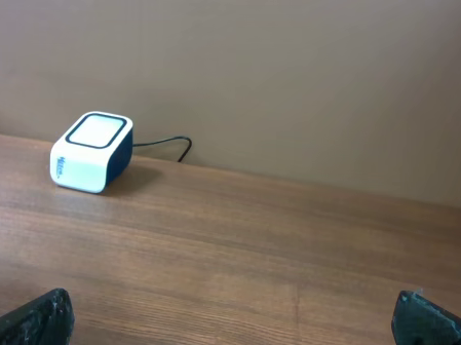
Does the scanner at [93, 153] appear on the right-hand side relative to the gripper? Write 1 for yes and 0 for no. 0
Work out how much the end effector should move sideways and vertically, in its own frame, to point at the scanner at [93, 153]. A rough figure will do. left 0.20 metres / down 0.09 metres
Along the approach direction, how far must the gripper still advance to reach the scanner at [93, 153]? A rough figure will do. 0.38 metres
